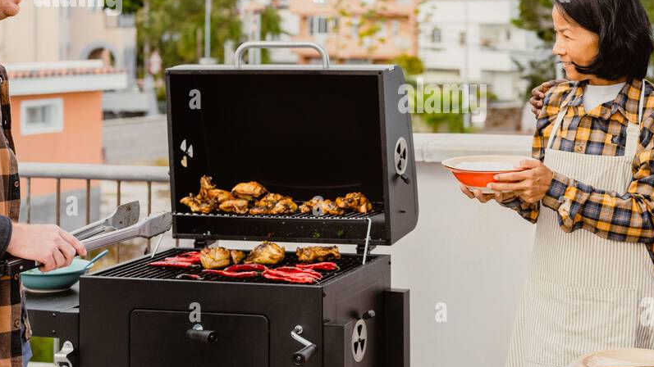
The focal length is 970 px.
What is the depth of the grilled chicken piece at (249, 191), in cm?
289.5
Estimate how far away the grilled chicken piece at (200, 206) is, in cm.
287.7
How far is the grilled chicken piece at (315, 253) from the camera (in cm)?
279.5
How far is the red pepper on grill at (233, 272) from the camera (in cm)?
259.8
